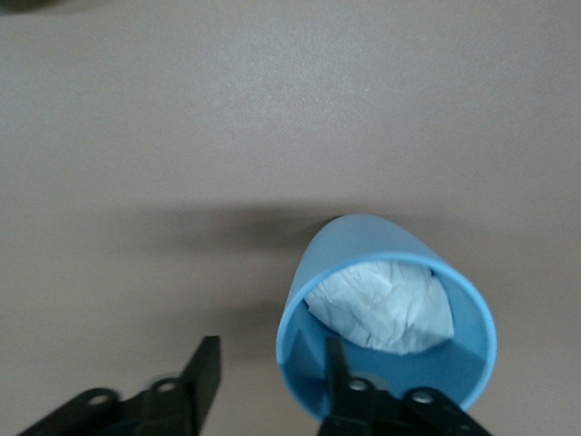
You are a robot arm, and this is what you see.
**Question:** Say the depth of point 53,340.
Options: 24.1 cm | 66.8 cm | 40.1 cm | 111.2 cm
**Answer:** 24.1 cm

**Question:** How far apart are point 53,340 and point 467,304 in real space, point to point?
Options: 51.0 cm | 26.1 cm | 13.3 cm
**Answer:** 26.1 cm

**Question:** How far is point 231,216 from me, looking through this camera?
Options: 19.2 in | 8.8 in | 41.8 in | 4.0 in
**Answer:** 8.8 in

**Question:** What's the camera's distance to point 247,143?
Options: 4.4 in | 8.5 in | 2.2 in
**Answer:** 8.5 in

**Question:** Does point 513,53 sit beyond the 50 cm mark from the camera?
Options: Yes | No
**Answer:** No

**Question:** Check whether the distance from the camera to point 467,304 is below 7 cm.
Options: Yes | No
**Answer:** No

